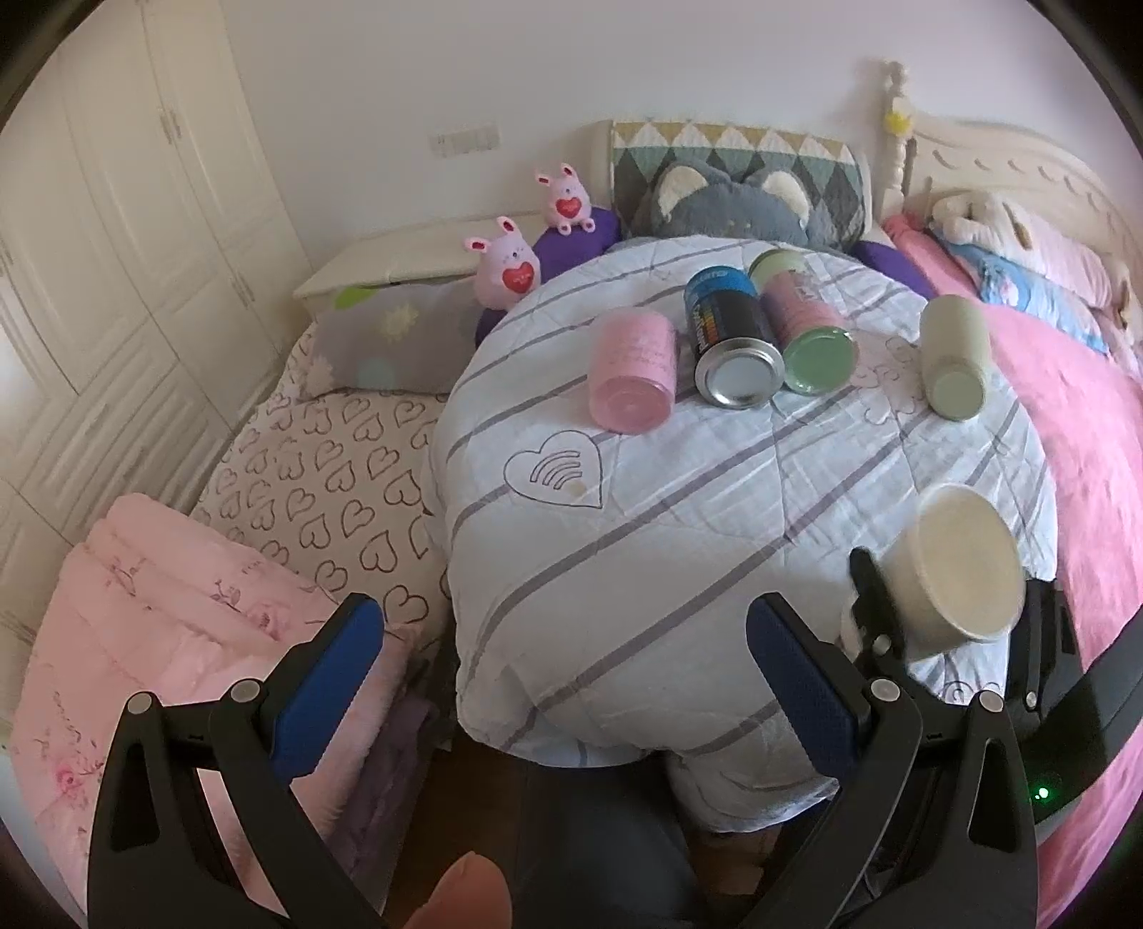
What would you say the width of the pink can at pixel <636, 349> is? Roughly is fine.
About 0.05 meters.

Let me check the distance from the black can at pixel <740, 369> to the pink can at pixel <636, 349>. Roughly is fine.
About 0.07 meters.

